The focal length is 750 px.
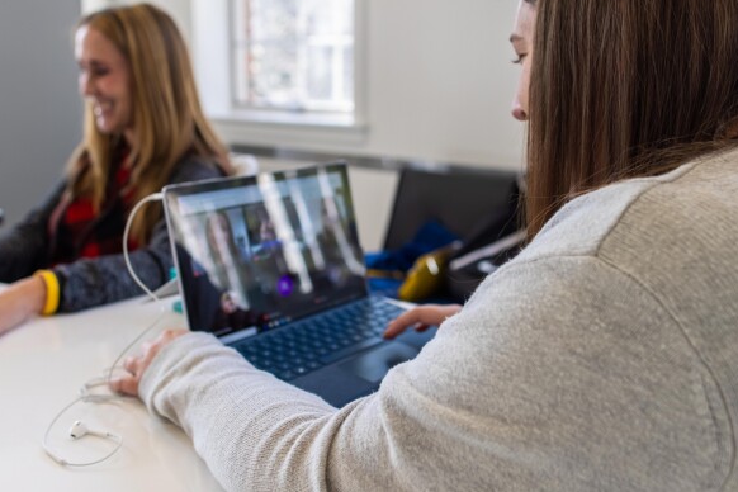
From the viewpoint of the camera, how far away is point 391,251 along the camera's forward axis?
2477mm

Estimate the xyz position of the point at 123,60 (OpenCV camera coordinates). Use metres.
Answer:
(-0.56, -0.43, 1.69)

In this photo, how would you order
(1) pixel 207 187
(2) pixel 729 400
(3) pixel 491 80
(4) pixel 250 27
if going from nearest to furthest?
(2) pixel 729 400 < (1) pixel 207 187 < (3) pixel 491 80 < (4) pixel 250 27

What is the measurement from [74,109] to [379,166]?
1517 mm

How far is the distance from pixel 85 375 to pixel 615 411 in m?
0.71

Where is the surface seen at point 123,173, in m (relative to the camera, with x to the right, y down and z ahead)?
(-0.58, -0.17, 1.74)

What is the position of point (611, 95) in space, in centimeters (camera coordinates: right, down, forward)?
(20, -12, 61)

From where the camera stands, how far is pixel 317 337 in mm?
1028

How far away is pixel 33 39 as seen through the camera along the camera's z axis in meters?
3.25

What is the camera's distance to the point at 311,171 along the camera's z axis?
116 centimetres

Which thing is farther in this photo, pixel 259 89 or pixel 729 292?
pixel 259 89

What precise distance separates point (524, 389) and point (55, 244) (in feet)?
5.13

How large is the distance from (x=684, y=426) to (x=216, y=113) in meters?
3.43

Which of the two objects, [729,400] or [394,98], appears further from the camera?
[394,98]

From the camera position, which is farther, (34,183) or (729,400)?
(34,183)

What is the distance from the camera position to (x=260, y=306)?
1043mm

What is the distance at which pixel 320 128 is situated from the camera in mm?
3112

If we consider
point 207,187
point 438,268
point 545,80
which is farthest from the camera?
point 438,268

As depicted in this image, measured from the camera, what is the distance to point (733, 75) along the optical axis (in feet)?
1.99

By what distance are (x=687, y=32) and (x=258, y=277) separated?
25.7 inches

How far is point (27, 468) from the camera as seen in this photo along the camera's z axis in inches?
28.6

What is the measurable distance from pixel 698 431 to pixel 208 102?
11.3 feet

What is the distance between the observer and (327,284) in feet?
3.76
